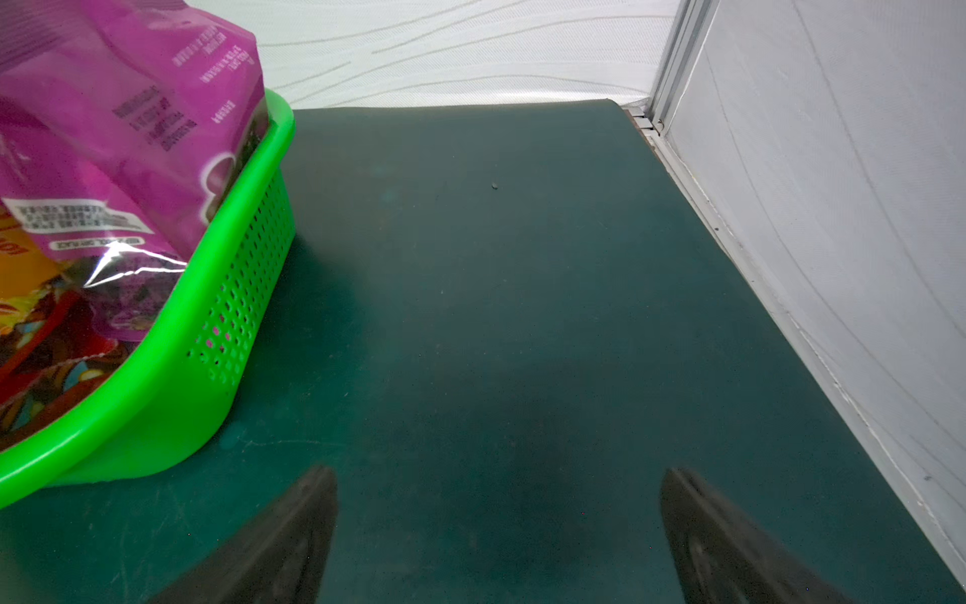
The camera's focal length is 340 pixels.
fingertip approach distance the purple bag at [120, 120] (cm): 9.5
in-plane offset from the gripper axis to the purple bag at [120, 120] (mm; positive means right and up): [-159, 86]
